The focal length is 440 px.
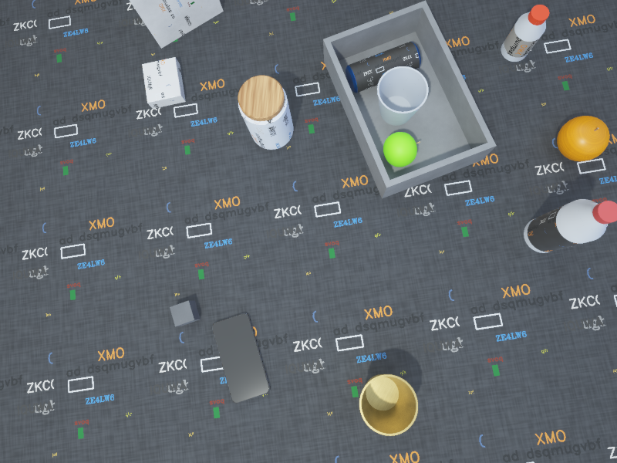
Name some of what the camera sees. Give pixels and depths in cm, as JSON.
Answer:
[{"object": "bottle", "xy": [570, 225], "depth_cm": 64.9}, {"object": "block", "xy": [184, 313], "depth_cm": 77.0}, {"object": "cup", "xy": [401, 94], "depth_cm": 83.9}, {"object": "phone", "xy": [241, 358], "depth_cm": 77.8}]

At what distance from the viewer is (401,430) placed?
2.179ft

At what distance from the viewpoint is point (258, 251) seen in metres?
0.817

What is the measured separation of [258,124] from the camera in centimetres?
73.0

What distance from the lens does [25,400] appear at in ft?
2.608

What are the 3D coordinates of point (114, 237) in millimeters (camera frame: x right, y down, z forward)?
(-369, 11, 838)

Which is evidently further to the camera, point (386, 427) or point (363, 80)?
point (363, 80)

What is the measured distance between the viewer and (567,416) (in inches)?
29.08

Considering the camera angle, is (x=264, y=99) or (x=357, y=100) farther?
(x=357, y=100)

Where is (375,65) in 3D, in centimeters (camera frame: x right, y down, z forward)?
(12.2, -30.3, 80.7)

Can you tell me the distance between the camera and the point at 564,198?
801 mm

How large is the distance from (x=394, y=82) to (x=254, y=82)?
0.262 meters

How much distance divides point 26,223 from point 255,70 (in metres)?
0.537

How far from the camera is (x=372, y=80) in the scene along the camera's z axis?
2.680 feet

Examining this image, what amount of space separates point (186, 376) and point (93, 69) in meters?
0.641

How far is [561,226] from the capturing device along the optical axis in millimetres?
666

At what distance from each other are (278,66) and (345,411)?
0.662 metres

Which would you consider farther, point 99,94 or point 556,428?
point 99,94
